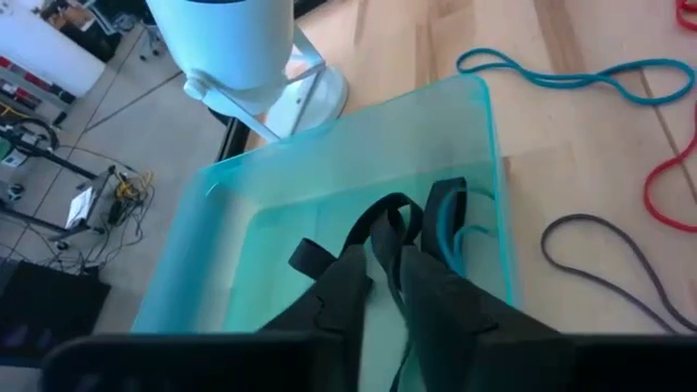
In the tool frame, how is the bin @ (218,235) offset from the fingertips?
Left 13.4 cm, down 8.7 cm, forward 19.7 cm
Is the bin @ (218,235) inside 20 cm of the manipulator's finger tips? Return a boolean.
False
